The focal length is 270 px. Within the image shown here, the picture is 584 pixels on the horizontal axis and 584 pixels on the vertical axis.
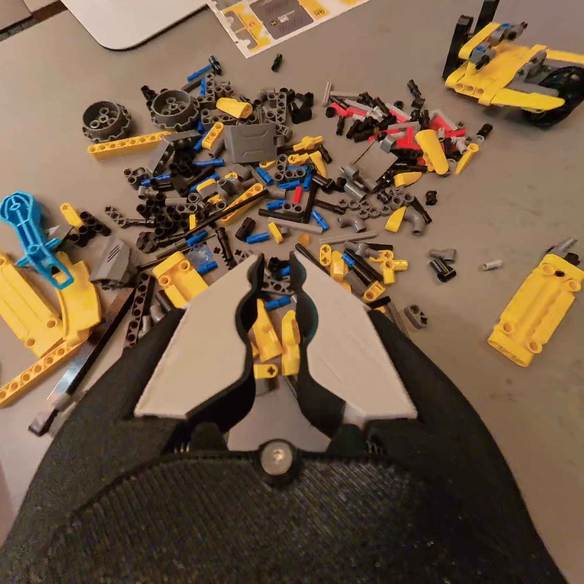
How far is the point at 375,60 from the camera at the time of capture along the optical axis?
234 mm

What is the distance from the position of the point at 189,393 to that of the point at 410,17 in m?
0.352

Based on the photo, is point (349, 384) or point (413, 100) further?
point (413, 100)

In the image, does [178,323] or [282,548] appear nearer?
[282,548]

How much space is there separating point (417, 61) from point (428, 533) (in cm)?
31.2

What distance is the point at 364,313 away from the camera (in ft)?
0.312

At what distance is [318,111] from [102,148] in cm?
17.6

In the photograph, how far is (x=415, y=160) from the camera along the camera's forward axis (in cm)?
19.9

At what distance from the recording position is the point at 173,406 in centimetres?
6.5

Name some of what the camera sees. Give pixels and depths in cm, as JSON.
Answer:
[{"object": "yellow panel", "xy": [535, 307], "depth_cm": 17.3}, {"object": "black wheel", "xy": [573, 86], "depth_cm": 18.8}]

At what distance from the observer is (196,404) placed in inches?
2.57

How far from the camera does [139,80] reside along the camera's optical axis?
0.232 meters

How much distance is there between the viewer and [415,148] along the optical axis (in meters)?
0.206

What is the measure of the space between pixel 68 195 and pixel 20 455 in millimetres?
178

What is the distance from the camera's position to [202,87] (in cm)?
22.3

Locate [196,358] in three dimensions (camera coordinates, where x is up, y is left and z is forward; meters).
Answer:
(-0.019, 0.027, 0.077)

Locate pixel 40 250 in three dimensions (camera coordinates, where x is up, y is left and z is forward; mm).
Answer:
(27, 161, 167)

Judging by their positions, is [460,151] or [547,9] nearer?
[460,151]
